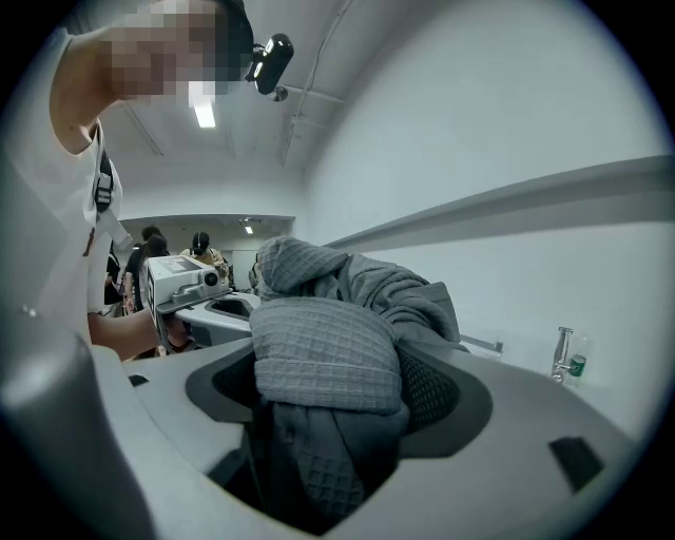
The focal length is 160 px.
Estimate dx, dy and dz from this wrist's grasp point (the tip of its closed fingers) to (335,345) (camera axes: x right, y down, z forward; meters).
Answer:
(0.008, -0.019, -0.042)

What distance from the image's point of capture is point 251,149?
2.326 m

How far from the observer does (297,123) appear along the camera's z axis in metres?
1.725

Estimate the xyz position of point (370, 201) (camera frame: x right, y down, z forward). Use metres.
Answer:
(0.282, -0.498, 1.157)

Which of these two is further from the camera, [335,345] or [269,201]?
[269,201]

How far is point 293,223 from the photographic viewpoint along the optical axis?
9.964ft

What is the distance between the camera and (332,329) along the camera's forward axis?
0.068 m

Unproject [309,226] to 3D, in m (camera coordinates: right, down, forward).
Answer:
(-0.422, -0.707, 2.705)

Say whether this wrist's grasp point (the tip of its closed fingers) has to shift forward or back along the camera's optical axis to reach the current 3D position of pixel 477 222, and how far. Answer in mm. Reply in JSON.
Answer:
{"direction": "forward", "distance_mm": 497}

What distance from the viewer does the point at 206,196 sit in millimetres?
2286

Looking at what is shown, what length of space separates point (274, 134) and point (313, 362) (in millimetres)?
3137

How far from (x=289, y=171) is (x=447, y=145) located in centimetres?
298.7

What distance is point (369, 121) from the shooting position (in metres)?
1.028

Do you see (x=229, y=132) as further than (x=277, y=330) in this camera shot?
Yes

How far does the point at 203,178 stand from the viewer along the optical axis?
221.2 cm

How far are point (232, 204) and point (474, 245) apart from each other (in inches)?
129.19

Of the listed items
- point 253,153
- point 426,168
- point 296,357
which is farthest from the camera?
point 253,153

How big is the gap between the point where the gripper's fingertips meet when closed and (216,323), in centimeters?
9.6

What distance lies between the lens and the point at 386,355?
6.6 cm

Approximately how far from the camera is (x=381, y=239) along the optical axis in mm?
1306

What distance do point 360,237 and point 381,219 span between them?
1.760 ft

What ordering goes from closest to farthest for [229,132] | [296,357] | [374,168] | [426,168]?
[296,357] < [426,168] < [374,168] < [229,132]

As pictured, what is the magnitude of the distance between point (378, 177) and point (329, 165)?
104.7 centimetres

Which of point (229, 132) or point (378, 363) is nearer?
point (378, 363)

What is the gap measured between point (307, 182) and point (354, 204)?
1.777 m

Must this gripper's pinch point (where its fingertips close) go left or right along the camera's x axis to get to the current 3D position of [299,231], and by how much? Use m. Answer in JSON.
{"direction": "left", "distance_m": 0.650}

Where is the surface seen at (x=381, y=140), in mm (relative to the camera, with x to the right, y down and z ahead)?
(343, -914, 956)
